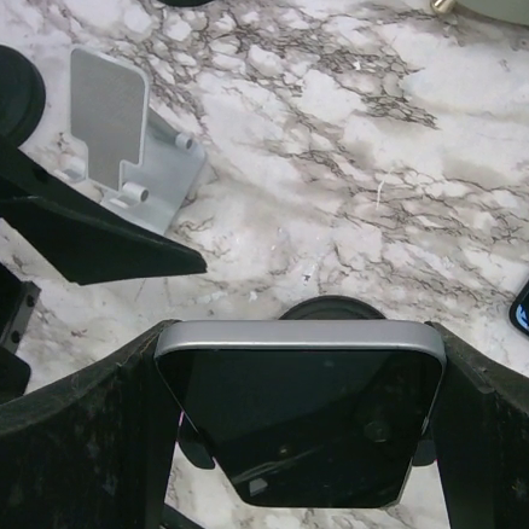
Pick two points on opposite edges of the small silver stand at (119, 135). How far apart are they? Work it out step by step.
Real size ≈ 11.0 cm
Opposite edges: (70, 107), (196, 181)
Size in pixels = √((196 − 70)² + (181 − 107)²) = 146 px
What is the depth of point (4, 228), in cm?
42.2
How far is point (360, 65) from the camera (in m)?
0.42
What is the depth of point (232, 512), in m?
0.36
